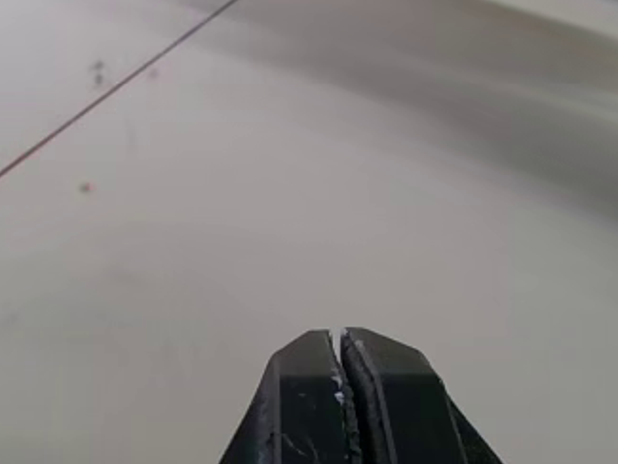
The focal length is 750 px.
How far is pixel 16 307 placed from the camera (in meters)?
0.201

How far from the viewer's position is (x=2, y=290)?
20.6cm

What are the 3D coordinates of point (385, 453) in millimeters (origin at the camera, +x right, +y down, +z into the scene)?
(7, 20, 66)

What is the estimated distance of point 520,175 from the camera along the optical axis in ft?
0.900

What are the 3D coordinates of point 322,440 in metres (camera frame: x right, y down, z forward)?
(0.001, 0.019, 0.067)

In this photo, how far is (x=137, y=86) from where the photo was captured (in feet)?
0.997

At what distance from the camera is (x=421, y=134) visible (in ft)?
0.955

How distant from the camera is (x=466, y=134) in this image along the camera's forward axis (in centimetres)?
29.3

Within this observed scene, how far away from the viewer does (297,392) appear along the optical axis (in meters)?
0.074

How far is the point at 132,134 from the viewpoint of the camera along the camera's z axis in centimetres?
27.7

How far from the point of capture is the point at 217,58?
0.327m

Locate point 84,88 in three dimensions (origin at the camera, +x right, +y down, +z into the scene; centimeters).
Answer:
(-8.9, -5.6, 29.7)
